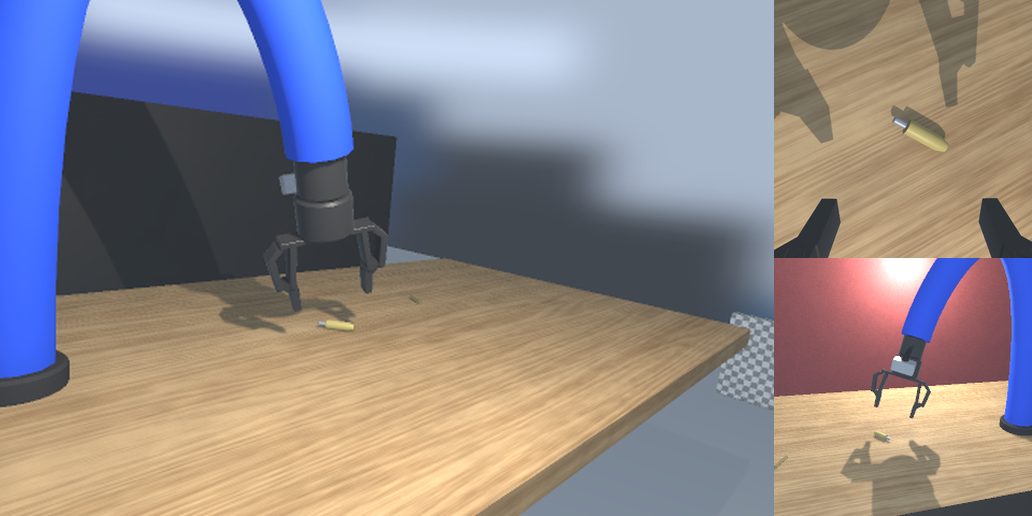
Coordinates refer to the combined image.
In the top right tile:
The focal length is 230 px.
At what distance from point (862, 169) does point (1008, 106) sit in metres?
0.131

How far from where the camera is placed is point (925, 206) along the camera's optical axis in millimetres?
185

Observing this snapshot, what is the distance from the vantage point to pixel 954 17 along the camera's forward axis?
0.171m

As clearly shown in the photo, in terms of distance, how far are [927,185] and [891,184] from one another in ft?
0.098

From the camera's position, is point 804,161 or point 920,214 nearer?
point 804,161

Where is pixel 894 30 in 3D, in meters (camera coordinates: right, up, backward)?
(-0.006, 0.070, -0.163)

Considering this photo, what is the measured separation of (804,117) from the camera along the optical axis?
6.21 inches

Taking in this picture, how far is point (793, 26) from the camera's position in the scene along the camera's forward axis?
0.491ft

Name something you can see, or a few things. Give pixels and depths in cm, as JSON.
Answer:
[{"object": "plug", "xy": [922, 134], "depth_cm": 16.4}]

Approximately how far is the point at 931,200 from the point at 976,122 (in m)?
0.074

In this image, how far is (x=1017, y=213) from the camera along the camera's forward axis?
0.205 m

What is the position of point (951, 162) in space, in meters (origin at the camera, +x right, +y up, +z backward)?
(0.040, -0.027, -0.185)

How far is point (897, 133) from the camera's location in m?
0.173

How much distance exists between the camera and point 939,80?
17.4 cm

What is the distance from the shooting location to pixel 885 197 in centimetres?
17.7

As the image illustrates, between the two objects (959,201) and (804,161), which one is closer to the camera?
(804,161)

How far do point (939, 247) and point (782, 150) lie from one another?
14.6 centimetres
